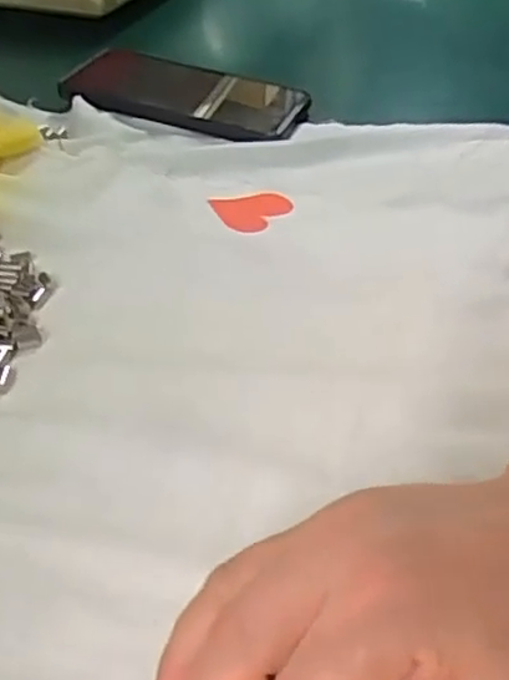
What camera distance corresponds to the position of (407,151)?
51.0 cm

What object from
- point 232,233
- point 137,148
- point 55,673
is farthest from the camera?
point 137,148

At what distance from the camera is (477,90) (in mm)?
1355

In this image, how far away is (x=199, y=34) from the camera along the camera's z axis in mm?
1055

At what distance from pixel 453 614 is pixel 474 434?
0.13 meters

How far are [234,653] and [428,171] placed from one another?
356 mm

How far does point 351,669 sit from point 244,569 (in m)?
0.04

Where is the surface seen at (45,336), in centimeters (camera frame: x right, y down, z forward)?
(-9.3, -0.2, 36.1)

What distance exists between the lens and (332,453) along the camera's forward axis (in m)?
0.31

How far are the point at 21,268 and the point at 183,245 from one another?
82mm

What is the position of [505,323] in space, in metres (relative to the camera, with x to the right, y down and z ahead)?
(0.117, -0.008, 0.372)

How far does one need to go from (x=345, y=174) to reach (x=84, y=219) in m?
0.16

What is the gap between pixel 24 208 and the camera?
43.7cm

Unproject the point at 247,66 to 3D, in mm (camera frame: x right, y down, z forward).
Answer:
(-11, -400, 1159)

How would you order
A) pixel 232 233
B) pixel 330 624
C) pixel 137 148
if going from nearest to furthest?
pixel 330 624
pixel 232 233
pixel 137 148

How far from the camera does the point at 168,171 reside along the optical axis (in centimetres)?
48.0

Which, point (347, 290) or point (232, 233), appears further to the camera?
point (232, 233)

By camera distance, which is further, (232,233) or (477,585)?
(232,233)

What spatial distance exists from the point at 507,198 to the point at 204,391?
0.23m

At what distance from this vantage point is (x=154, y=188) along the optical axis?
1.524ft

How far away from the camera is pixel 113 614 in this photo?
0.26 m

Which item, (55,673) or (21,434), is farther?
(21,434)

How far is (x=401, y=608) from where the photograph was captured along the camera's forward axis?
0.20 metres
